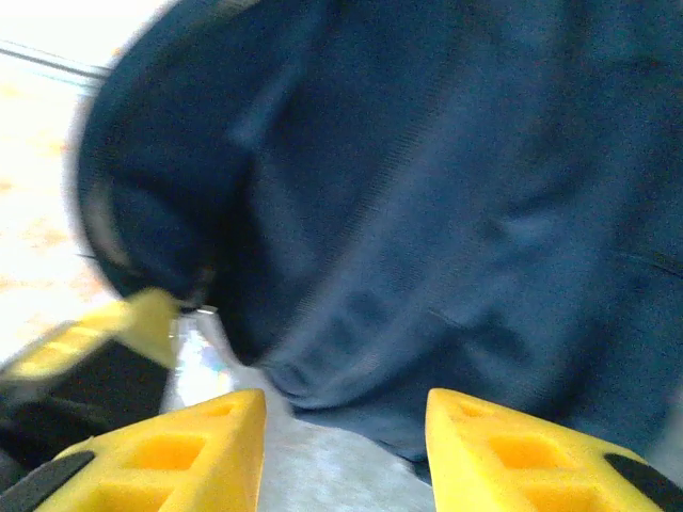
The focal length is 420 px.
Depth-wise, the point at x=315, y=307 or the point at x=446, y=238: which comes first?

point at x=446, y=238

Give the depth of the point at x=205, y=322 relative to the camera. I need it in centimeters. Digits only.

53.3

Taking depth into account, what's the distance between the point at x=77, y=440 and the point at x=205, y=322? I need it in centimeters. Digits only.

37.9

the depth at the point at x=498, y=450? I need it in centimeters. Digits only.

7.1

